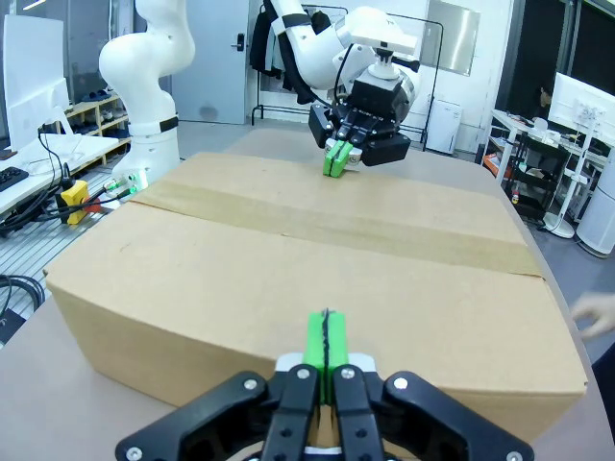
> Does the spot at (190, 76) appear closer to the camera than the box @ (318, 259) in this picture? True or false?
False
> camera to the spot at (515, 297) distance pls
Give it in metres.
0.203
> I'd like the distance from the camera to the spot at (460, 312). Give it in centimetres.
18.9
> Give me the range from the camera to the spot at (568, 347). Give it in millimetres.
163
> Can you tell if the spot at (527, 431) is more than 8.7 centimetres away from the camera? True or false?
True
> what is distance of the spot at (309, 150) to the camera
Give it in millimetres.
720
